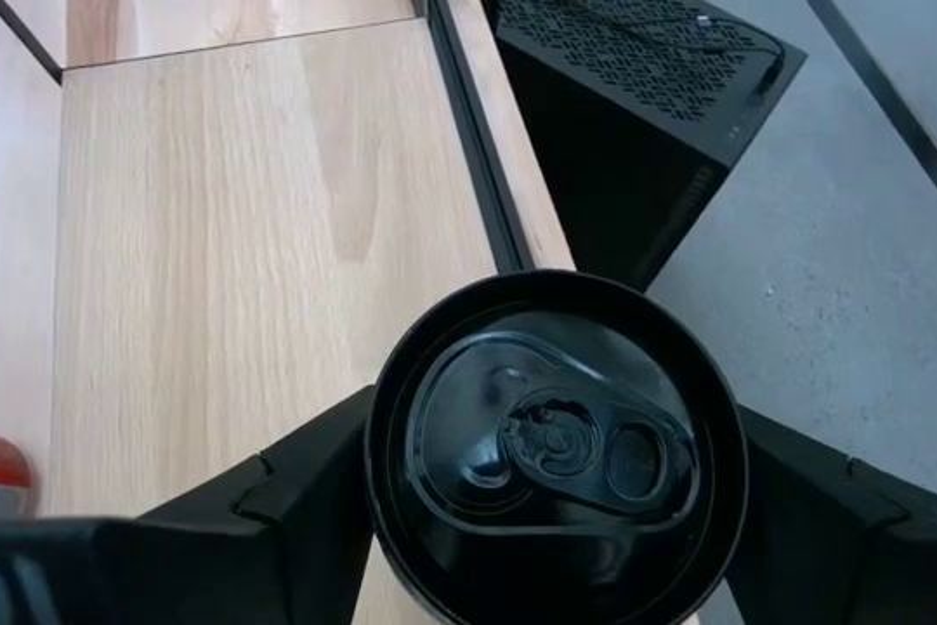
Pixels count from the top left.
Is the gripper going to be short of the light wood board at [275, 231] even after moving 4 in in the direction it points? yes
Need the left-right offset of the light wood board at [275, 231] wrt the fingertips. 10.8 cm to the left to line up with the light wood board at [275, 231].
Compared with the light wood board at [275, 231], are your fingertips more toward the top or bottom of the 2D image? The fingertips are closer to the bottom edge than the light wood board at [275, 231].
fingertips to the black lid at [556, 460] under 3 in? yes
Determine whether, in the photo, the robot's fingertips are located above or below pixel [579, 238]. The robot's fingertips appear below pixel [579, 238] in the photo.
